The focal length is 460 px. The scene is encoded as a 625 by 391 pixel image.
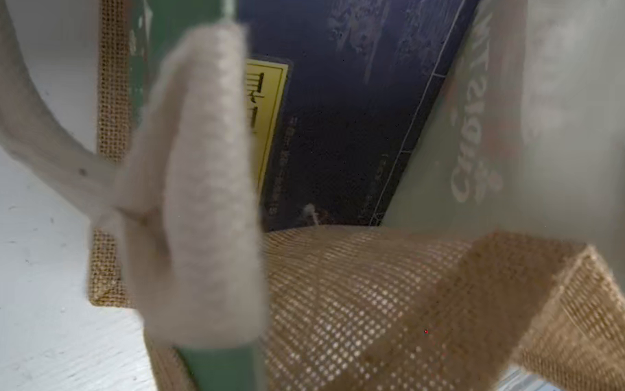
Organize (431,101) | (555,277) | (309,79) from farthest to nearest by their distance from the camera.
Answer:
(431,101), (309,79), (555,277)

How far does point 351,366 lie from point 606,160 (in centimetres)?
16.6

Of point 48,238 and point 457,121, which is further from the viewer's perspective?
point 48,238

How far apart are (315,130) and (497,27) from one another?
0.353ft

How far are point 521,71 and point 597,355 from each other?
0.499 feet

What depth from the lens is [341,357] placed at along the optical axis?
0.10 metres

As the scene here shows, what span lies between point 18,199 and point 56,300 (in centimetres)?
5.1

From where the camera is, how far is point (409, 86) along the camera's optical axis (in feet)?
0.85

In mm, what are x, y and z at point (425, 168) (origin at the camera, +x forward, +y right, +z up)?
(283, 72, 16)

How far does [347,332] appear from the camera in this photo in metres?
0.11

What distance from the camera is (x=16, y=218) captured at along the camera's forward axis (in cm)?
27.3

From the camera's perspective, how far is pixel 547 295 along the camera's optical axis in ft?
0.28

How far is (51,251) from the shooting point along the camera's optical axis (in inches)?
10.94

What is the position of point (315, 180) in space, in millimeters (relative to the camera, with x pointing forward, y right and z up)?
(276, 5, 8)

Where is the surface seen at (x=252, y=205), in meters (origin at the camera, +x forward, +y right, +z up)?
(0.073, -0.008, -0.002)

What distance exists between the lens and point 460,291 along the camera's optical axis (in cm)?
10.0

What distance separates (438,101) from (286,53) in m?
0.10

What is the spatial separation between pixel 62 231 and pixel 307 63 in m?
0.15

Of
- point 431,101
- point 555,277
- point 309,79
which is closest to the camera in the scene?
point 555,277

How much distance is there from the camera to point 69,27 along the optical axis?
0.27m

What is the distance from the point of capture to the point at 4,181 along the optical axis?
0.27 metres

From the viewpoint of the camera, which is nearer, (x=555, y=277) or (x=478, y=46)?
(x=555, y=277)

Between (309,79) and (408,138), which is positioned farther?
(408,138)
